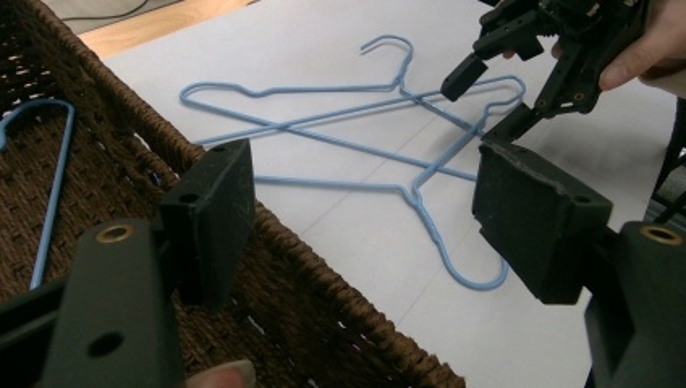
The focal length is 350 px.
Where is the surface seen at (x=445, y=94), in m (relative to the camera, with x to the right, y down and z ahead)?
(0.091, -0.089, 0.311)

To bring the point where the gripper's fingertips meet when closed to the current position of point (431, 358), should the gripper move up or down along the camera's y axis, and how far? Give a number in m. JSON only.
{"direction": "down", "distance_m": 0.053}

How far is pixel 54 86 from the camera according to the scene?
29.8 cm

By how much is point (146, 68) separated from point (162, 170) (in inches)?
8.43

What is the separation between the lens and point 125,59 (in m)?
0.365

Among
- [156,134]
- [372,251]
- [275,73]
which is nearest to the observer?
[156,134]

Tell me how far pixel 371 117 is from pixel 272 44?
16.1 centimetres

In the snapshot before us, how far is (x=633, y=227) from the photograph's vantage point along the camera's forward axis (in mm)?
71

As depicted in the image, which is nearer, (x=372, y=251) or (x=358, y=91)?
(x=372, y=251)

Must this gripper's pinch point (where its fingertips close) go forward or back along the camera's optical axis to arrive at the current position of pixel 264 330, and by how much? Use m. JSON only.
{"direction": "forward", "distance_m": 0.104}

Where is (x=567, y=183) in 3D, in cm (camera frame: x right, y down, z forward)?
(5.0, -0.2, 7.7)

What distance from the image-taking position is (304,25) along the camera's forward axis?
44.4cm

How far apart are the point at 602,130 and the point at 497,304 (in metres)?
0.260

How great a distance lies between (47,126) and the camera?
0.955 feet

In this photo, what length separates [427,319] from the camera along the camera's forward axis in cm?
23.1

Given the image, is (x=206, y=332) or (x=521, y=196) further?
(x=206, y=332)

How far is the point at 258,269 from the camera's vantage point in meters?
0.157

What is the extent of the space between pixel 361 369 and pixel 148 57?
0.387m

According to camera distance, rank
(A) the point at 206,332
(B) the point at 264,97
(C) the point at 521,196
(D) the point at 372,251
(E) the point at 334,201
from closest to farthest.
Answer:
1. (C) the point at 521,196
2. (A) the point at 206,332
3. (D) the point at 372,251
4. (E) the point at 334,201
5. (B) the point at 264,97

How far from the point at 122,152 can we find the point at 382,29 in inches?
14.07

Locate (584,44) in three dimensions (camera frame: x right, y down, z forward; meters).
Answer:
(0.162, -0.101, 0.233)

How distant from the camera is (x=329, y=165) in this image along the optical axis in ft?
0.999

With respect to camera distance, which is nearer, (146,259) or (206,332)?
(146,259)

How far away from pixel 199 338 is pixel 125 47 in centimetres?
37.1

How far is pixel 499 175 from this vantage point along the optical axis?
0.312 ft

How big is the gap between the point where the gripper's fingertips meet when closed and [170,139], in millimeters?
97

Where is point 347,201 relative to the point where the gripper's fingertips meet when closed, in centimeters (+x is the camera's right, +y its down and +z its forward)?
(-0.2, 1.0, 17.5)
